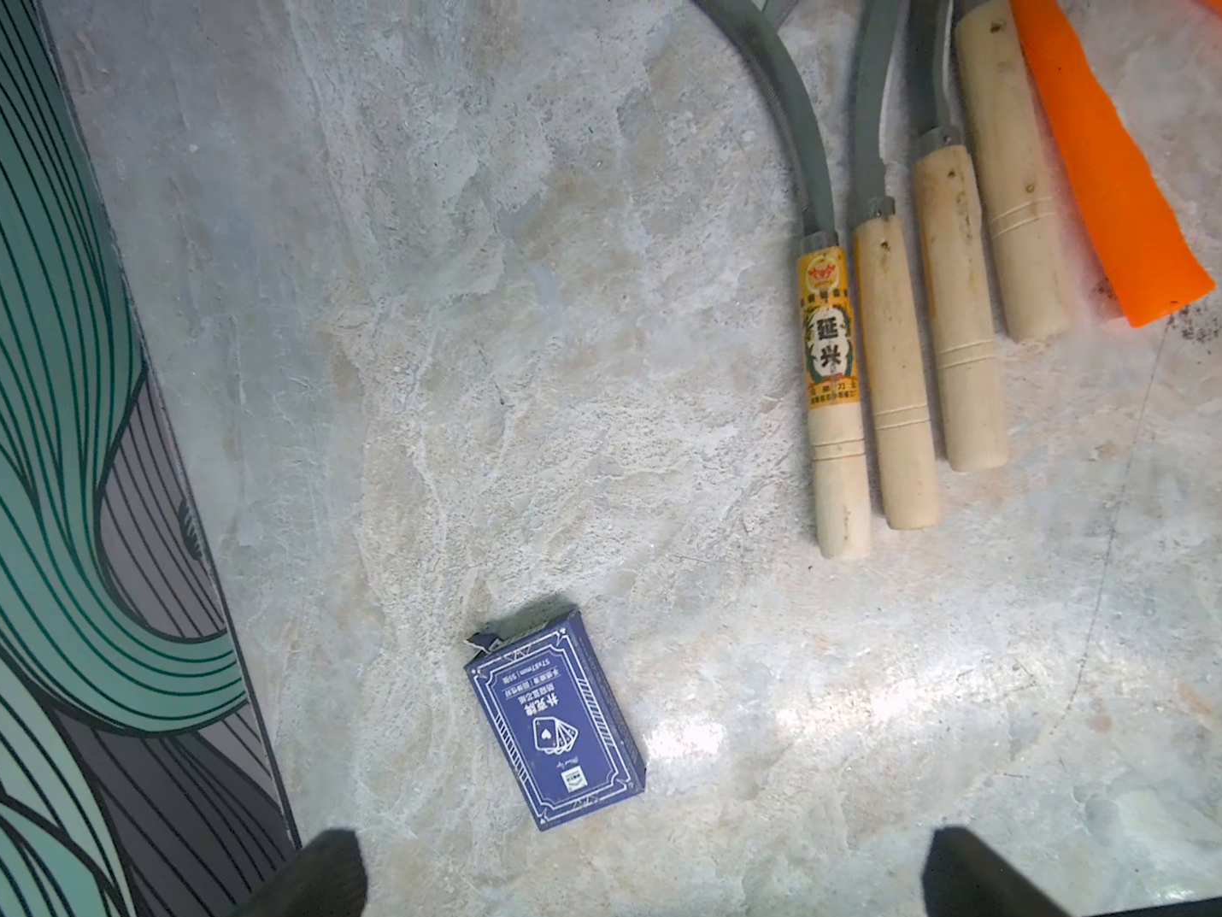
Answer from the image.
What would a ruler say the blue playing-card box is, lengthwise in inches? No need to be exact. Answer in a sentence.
The length of the blue playing-card box is about 4 in.
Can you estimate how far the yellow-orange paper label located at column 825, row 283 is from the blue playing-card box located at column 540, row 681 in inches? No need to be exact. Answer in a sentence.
A straight line from the blue playing-card box located at column 540, row 681 to the yellow-orange paper label located at column 825, row 283 would be 9 in long.
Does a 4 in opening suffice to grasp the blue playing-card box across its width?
yep
